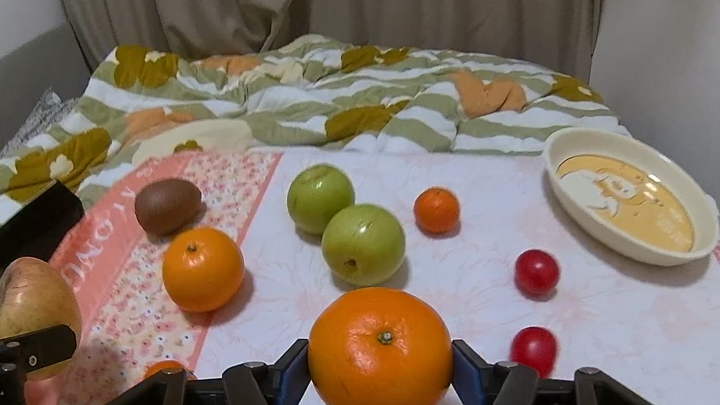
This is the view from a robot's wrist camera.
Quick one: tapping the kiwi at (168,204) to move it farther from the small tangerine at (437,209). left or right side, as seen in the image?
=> right
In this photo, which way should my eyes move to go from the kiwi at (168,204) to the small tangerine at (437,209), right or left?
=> right
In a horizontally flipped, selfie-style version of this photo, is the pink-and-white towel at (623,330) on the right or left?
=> left
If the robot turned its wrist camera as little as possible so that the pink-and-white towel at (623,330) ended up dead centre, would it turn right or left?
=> right
